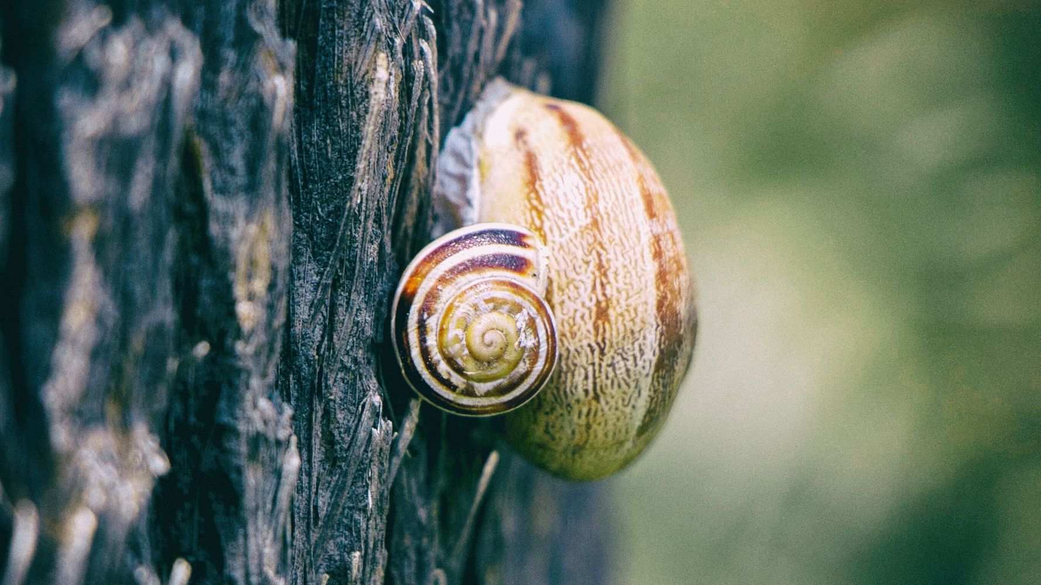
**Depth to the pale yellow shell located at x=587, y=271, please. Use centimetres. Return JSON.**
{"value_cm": 4.8}

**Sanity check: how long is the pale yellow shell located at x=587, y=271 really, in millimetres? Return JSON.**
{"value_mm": 25}

